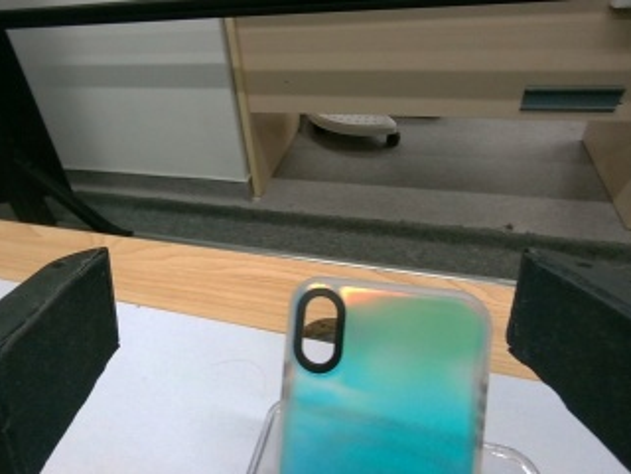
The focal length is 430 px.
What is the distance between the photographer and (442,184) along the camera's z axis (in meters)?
1.583

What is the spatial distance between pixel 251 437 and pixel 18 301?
20.5cm

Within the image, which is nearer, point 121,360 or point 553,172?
point 121,360

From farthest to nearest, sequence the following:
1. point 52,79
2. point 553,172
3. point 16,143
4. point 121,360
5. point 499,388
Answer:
point 553,172 > point 52,79 > point 16,143 > point 121,360 > point 499,388

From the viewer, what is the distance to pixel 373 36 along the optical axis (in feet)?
3.686

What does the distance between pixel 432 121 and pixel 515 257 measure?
893 mm

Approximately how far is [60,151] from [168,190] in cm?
48.2

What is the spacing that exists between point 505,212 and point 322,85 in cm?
71.6

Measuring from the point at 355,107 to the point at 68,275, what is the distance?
4.160 feet

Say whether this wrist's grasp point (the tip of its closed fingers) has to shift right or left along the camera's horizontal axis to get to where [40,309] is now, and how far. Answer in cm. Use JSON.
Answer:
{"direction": "left", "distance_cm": 3.9}

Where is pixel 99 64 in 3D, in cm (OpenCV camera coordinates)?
(-70.4, -56.4, 132.4)

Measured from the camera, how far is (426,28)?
1085 mm

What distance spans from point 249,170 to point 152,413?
1.303 meters

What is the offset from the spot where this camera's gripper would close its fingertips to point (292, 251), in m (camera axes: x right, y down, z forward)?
(-0.073, 0.040, 1.240)

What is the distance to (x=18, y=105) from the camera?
1.208m

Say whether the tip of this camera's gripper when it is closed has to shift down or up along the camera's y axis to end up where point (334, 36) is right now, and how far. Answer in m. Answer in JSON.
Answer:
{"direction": "up", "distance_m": 0.539}

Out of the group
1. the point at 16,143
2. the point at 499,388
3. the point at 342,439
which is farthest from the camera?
the point at 16,143

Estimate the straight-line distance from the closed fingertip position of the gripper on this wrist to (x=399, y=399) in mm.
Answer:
77

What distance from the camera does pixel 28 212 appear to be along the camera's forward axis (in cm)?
139.2

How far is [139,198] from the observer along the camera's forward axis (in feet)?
5.334

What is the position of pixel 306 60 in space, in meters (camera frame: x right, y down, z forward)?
(-0.028, -0.497, 1.203)

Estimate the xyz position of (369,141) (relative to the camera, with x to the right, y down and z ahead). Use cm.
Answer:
(22.5, -40.8, 185.6)

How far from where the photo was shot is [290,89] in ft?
4.179

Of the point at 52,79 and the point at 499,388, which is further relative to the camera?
the point at 52,79

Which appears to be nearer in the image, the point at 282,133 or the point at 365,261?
the point at 365,261

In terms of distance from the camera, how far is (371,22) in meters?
1.102

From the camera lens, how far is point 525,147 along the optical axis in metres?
1.753
